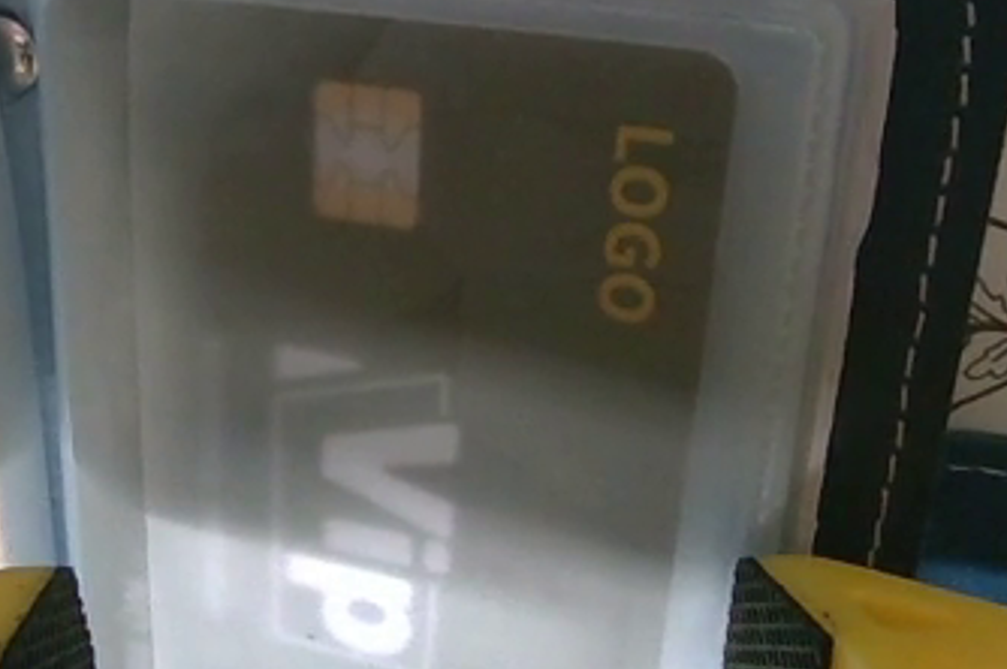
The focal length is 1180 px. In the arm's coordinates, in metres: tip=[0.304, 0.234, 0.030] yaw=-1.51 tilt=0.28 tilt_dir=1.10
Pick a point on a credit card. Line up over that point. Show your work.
Credit card: pixel (384, 296)
Spot straight below the gripper: (428, 572)
Error right in the image: about -0.003 m
Error up in the image: about 0.025 m
Image right, in the arm's axes = (cos(yaw), sin(yaw)) = (cos(-1.51), sin(-1.51)) = (0.061, -0.998)
Image up, in the arm's axes = (-sin(yaw), cos(yaw)) = (0.998, 0.061)
Move = error right * image right + error up * image up = -0.003 * (0.061, -0.998) + 0.025 * (0.998, 0.061) = (0.025, 0.005) m
Target = tip + move = (0.304, 0.234) + (0.025, 0.005) = (0.329, 0.239) m
Distance to move = sqrt(0.025^2 + 0.005^2) = 0.025 m
Already lined up (within 0.02 m)? 0.025 >= 0.02, so no
